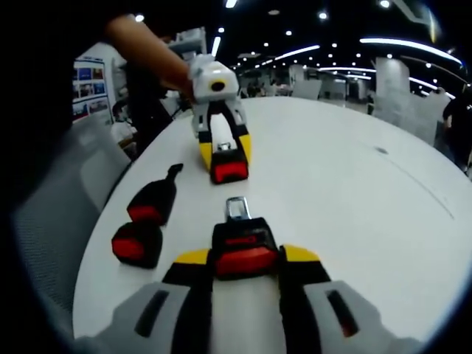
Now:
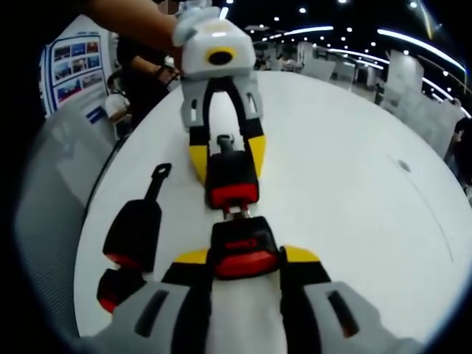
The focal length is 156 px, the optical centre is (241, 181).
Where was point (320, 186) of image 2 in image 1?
[300, 166]
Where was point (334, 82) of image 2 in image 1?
[326, 101]
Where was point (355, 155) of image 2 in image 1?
[333, 147]
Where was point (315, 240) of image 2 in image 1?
[296, 196]
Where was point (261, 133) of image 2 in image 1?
[247, 133]
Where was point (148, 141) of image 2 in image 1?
[161, 153]
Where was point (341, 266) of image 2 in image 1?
[322, 212]
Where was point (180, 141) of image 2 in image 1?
[189, 148]
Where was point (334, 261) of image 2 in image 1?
[315, 208]
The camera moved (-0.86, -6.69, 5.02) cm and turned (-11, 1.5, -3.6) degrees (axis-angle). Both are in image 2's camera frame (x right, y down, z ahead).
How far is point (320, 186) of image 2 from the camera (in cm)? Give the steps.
Same point in image 1: (300, 166)
Lens distortion: too large to triangulate
Depth ≈ 17.2 cm
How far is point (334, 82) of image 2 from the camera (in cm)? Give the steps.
Same point in image 1: (326, 101)
Lens distortion: too large to triangulate
Depth ≈ 362.9 cm
